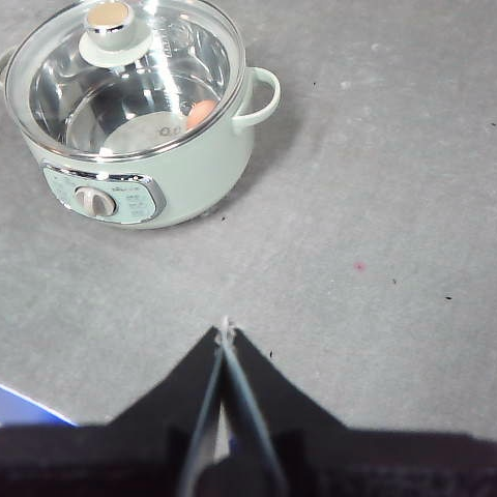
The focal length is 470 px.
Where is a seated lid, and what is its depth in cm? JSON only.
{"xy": [125, 77], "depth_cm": 54.0}
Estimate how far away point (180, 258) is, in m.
0.506
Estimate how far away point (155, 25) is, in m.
0.498
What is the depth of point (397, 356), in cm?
43.6
